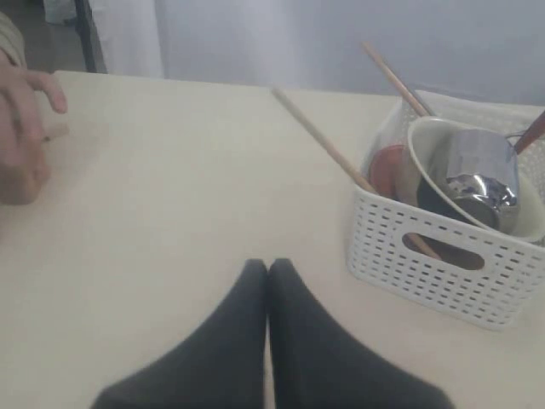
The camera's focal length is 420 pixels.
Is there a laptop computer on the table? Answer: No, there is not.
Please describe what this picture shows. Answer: The picture shows a pale tabletop with a white perforated basket holding dishes, a metallic vessel and long sticks on the right, a person's hand at the left edge, and a dark gripper at the bottom.
Which of the point at 360,53 and the point @ 389,167 is the camera farther from? Answer: the point at 360,53
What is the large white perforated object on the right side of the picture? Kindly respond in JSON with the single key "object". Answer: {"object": "basket"}
How much farther from the camera is the point at 35,191 than the point at 516,307 (centimetres)? No need to be exact. Answer: 12 cm
